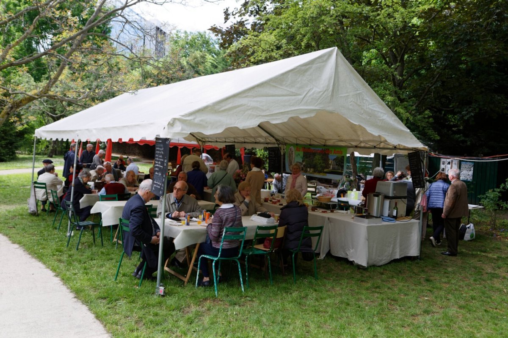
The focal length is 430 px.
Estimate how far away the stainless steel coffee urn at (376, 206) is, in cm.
684.0
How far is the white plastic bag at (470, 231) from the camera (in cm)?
932.8
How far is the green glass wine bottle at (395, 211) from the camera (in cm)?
707.8
